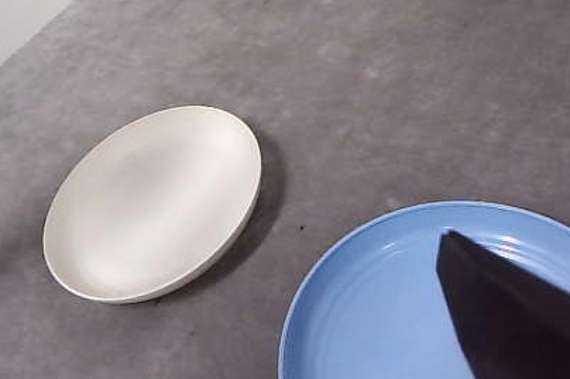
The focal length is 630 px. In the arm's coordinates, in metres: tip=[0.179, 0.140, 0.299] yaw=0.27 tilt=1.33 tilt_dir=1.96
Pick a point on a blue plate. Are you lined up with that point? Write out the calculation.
Blue plate: at (373, 367)
Going straight down, the gripper lands: below the picture
Error right in the picture ≈ -0.017 m
Error up in the picture ≈ 0.127 m
Picture right, in the arm's axes = (cos(yaw), sin(yaw)) = (cos(0.27), sin(0.27)) = (0.964, 0.267)
Picture up, in the arm's axes = (-sin(yaw), cos(yaw)) = (-0.267, 0.964)
Move = error right · picture right + error up · picture up = -0.017 · (0.964, 0.267) + 0.127 · (-0.267, 0.964) = (-0.050, 0.118) m
New position = tip + move = (0.179, 0.140) + (-0.050, 0.118) = (0.129, 0.258) m
Distance to move = √((-0.050)² + 0.118²) = 0.128 m
Lined up (within 0.02 m)? 0.128 ≥ 0.02, so no
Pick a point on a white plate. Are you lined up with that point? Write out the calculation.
White plate: at (157, 200)
Going straight down, the gripper lands: below the picture
Error right in the picture ≈ -0.166 m
Error up in the picture ≈ 0.311 m
Picture right, in the arm's axes = (cos(yaw), sin(yaw)) = (cos(0.27), sin(0.27)) = (0.964, 0.267)
Picture up, in the arm's axes = (-sin(yaw), cos(yaw)) = (-0.267, 0.964)
Move = error right · picture right + error up · picture up = -0.166 · (0.964, 0.267) + 0.311 · (-0.267, 0.964) = (-0.243, 0.255) m
New position = tip + move = (0.179, 0.140) + (-0.243, 0.255) = (-0.064, 0.395) m
Distance to move = √((-0.243)² + 0.255²) = 0.352 m
Lined up (within 0.02 m)? 0.352 ≥ 0.02, so no
